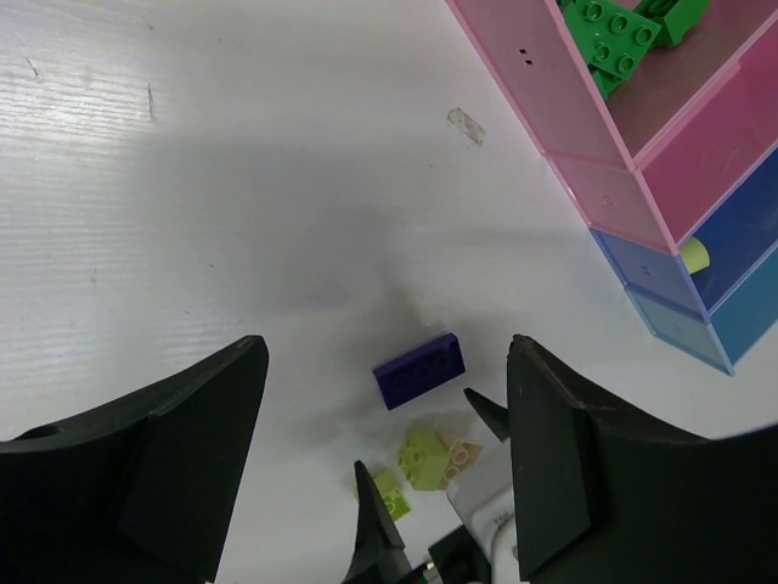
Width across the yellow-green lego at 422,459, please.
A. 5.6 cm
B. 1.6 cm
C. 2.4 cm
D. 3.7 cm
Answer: D
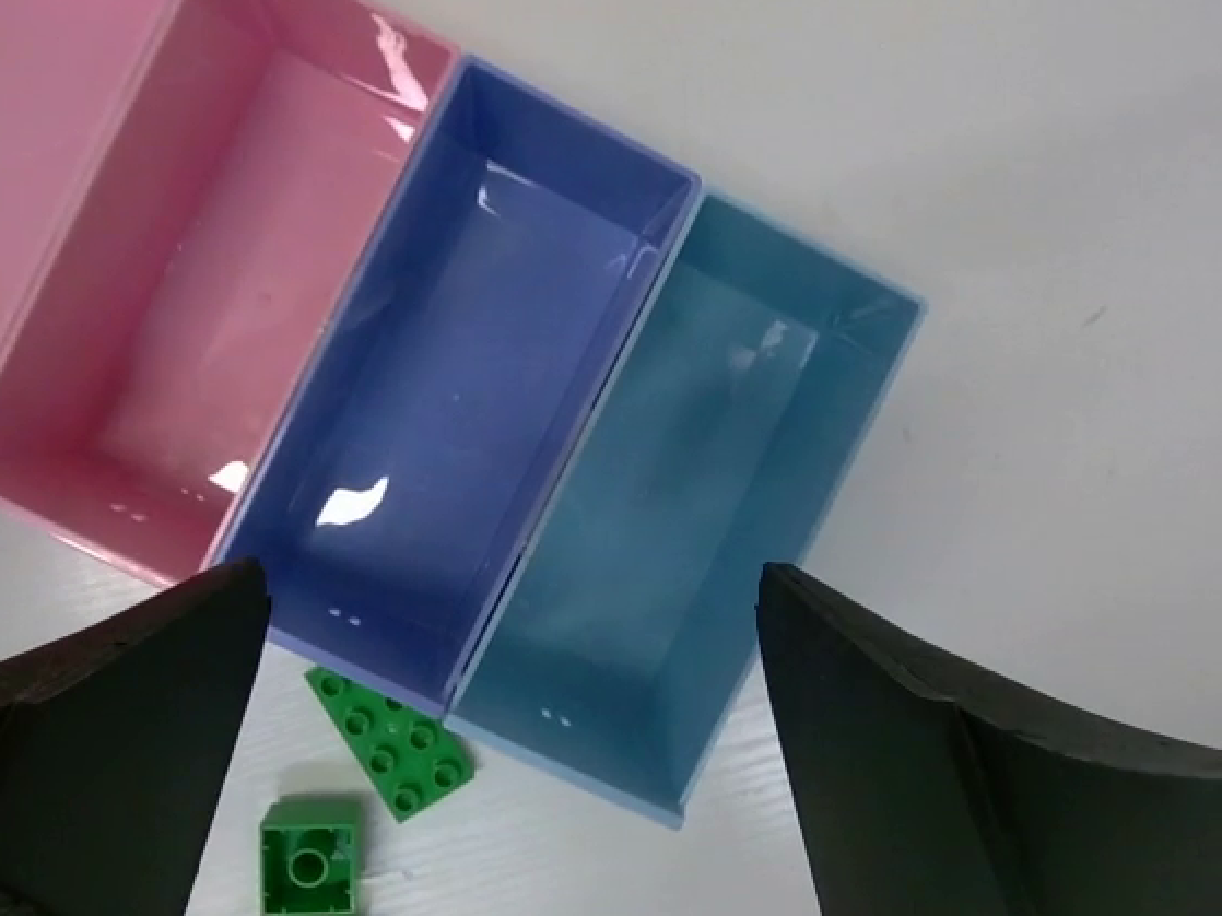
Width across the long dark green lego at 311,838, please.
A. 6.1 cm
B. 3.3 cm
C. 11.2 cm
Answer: B
